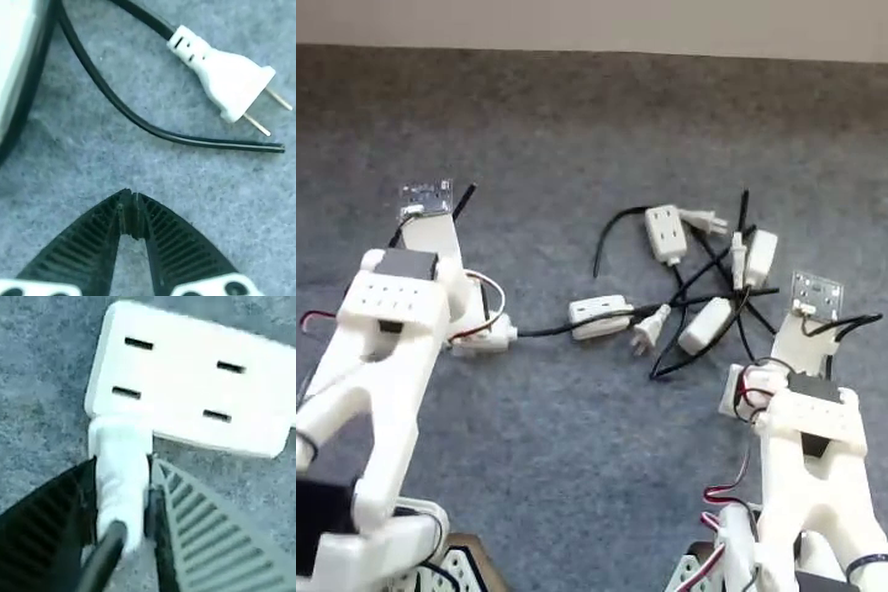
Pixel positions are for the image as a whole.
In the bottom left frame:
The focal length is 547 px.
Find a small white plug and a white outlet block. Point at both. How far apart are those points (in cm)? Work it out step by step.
Small white plug: pixel (120, 466), depth ≈ 12.4 cm
White outlet block: pixel (202, 383), depth ≈ 13.8 cm
Offset across the image ≈ 2.8 cm
Depth offset = 13.8 - 12.4 = 1.4 cm
Straight-line distance = √(offset across the image² + depth offset²) = √(2.8² + 1.4²) = 3.1 cm
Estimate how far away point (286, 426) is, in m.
0.142
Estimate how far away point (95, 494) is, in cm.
12.2
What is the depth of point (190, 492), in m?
0.113
